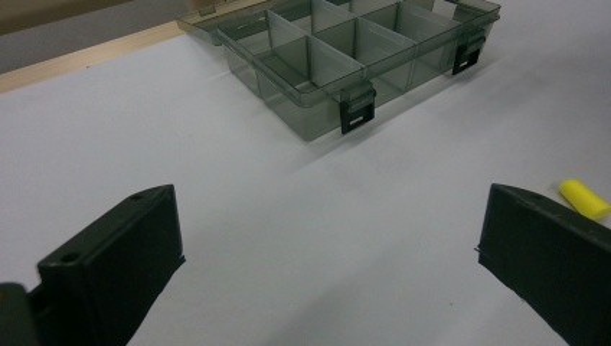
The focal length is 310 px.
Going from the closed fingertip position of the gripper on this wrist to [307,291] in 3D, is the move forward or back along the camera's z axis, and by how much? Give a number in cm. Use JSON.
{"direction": "forward", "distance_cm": 3.9}

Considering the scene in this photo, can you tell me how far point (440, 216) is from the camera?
17.7 cm

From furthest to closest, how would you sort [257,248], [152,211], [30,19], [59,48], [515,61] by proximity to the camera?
1. [59,48]
2. [30,19]
3. [515,61]
4. [257,248]
5. [152,211]

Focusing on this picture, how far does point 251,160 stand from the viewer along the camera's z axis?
0.212 metres

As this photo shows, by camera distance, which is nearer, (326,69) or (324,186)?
(324,186)

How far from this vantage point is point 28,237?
0.179 metres

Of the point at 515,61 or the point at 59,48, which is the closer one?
the point at 515,61

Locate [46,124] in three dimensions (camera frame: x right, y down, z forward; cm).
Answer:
(-20.6, -3.9, 24.7)

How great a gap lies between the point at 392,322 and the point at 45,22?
167.5 cm

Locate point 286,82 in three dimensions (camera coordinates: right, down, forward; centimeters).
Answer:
(-1.2, -5.6, 19.3)

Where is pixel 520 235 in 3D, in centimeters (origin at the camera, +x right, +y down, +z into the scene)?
(5.0, 1.4, 7.2)

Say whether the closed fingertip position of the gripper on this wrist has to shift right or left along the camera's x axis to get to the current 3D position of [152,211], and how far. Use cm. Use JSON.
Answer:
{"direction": "left", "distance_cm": 4.5}

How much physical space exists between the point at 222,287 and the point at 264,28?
223 millimetres

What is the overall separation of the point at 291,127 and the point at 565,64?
251 millimetres

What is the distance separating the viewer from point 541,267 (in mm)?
67

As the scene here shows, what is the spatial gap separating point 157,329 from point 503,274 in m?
0.143

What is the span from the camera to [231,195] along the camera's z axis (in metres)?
0.194

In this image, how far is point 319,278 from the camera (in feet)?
0.513

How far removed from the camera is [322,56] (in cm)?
23.4

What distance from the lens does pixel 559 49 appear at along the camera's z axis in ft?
0.948

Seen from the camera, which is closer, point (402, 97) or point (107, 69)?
point (402, 97)

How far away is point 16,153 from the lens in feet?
0.744

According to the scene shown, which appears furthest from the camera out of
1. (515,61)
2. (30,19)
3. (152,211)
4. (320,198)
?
(30,19)

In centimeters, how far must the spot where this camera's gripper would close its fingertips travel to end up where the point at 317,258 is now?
6.2

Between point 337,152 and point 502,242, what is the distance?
0.143 metres

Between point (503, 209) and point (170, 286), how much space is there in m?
0.149

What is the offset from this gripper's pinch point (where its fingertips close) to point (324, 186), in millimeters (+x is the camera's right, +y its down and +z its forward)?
(3, 1, 81)
